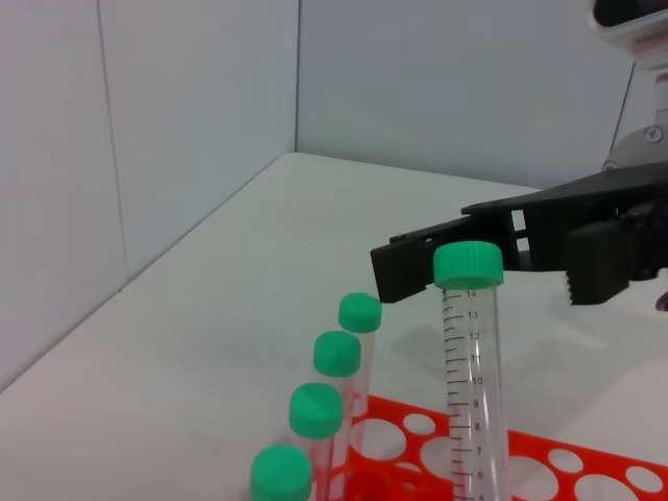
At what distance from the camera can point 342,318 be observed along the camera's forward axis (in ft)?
0.997

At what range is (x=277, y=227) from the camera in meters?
0.628

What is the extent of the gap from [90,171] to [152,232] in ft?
0.347

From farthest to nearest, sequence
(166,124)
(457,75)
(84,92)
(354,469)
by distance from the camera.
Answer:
(457,75) → (166,124) → (84,92) → (354,469)

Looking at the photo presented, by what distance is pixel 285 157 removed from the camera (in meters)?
0.804

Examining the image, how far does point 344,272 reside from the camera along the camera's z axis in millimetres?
559

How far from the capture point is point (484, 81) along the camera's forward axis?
2.396ft

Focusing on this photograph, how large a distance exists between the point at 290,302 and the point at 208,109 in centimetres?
20.3

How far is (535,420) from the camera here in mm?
411

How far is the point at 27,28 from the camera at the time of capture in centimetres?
36.0

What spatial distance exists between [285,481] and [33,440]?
0.731 feet

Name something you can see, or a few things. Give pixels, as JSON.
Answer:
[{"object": "tube", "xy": [473, 376]}]

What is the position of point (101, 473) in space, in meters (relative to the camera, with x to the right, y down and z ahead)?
(-0.123, 0.121, 0.351)

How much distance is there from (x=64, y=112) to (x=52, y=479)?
220mm

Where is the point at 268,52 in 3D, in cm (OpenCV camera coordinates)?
(-6.3, -21.7, 68.9)

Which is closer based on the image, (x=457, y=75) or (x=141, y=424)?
(x=141, y=424)

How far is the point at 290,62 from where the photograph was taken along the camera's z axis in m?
0.760

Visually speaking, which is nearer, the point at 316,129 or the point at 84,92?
the point at 84,92
